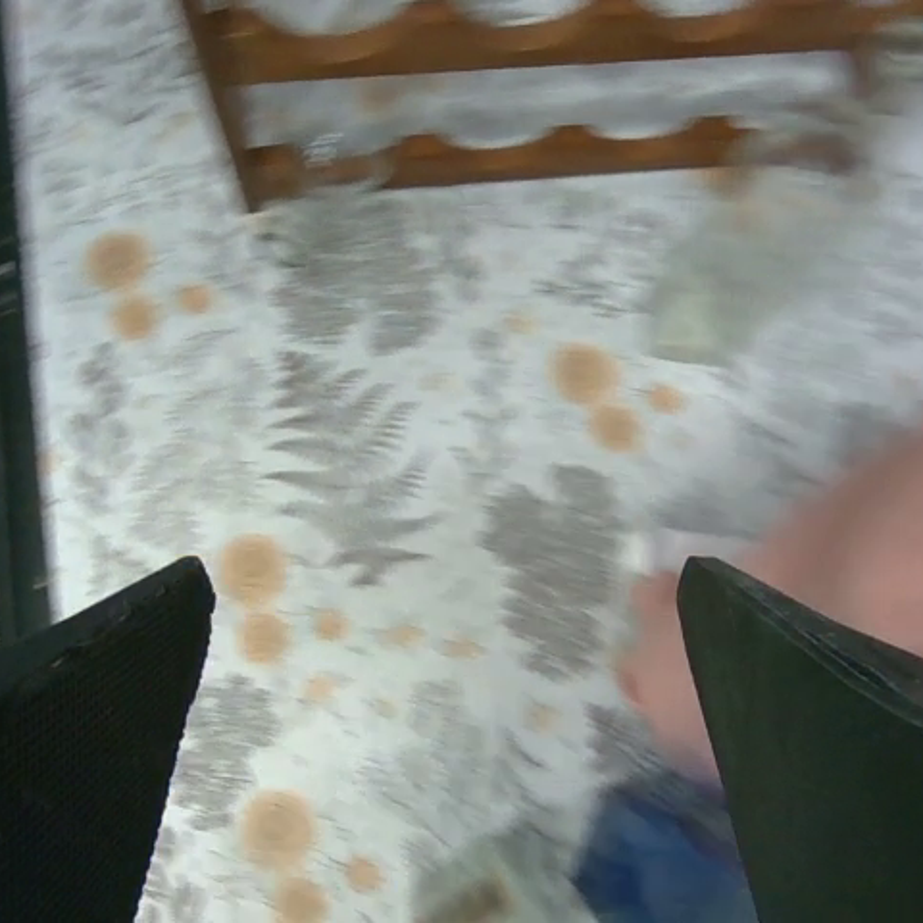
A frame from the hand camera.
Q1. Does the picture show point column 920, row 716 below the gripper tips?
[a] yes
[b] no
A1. [a] yes

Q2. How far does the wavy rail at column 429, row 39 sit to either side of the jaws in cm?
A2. left 1.1cm

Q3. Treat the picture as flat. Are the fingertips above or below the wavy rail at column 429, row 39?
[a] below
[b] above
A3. [a] below

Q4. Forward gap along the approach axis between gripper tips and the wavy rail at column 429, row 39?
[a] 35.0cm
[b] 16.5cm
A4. [a] 35.0cm

